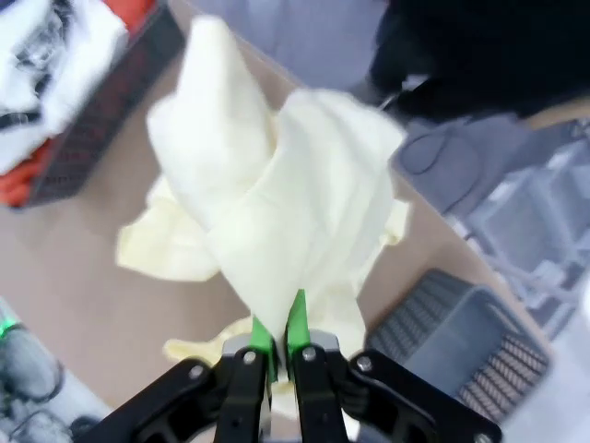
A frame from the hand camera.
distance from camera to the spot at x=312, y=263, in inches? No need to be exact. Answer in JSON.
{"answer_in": 6}
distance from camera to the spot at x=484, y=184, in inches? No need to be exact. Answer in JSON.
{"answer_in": 51}
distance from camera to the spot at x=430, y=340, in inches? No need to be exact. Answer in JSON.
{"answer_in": 13}
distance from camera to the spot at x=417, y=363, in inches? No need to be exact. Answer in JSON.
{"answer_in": 18}
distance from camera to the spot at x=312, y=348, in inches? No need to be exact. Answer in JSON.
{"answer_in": 4}
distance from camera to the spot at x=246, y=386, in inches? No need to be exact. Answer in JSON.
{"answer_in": 4}
